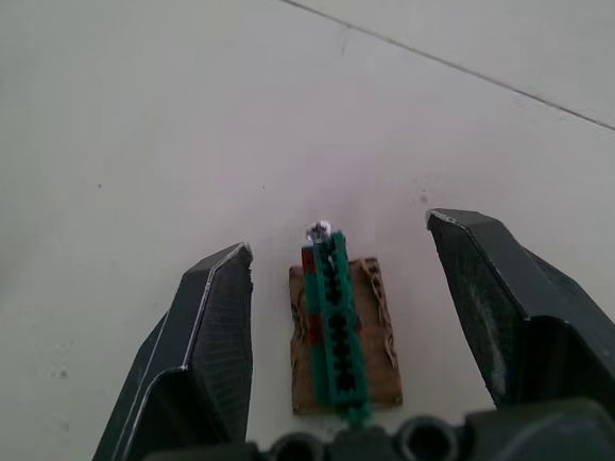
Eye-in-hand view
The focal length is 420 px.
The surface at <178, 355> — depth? 6.2 cm
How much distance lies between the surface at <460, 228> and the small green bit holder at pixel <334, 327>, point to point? 3.6 cm
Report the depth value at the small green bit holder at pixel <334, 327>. 9.6 cm
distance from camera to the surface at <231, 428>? 7.3 cm
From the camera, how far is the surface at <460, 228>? 8.3 cm
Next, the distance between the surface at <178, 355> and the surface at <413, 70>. 13.0 cm
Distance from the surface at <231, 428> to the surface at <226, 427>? 0.3 cm
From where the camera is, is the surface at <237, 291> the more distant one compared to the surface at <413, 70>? no
